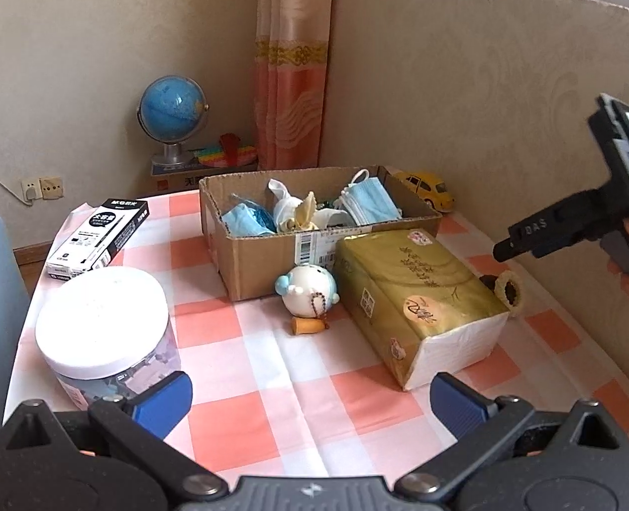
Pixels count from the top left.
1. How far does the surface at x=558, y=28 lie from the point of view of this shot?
About 311 millimeters from the camera.
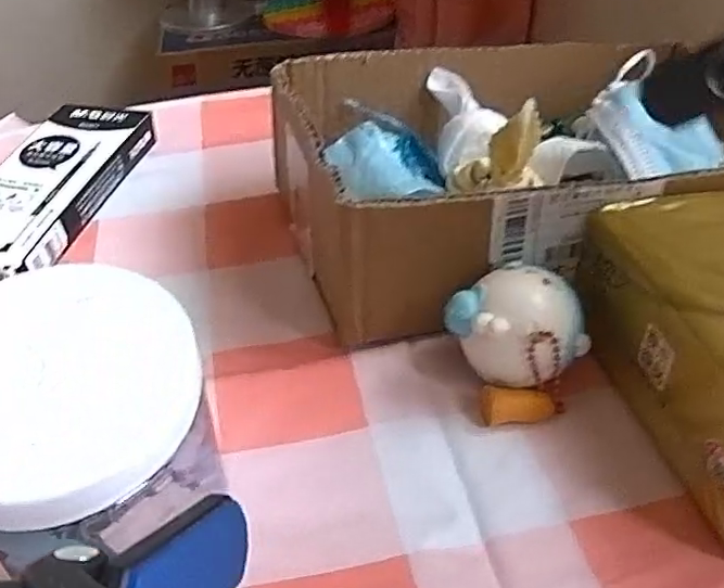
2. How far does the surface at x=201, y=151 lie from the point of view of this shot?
About 463 millimeters from the camera.
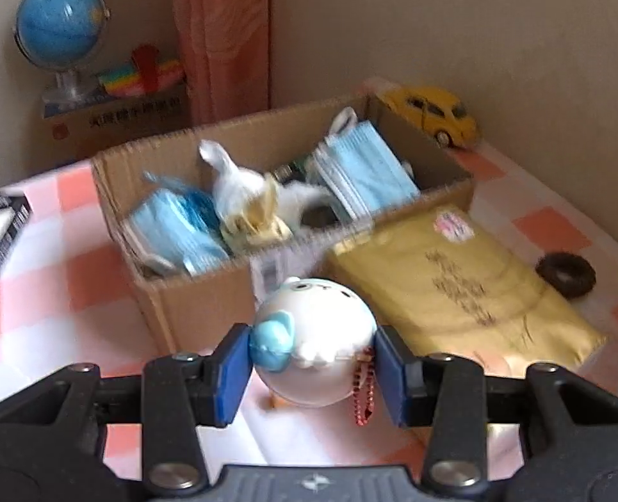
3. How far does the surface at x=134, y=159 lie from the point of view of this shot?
About 316 millimeters from the camera.
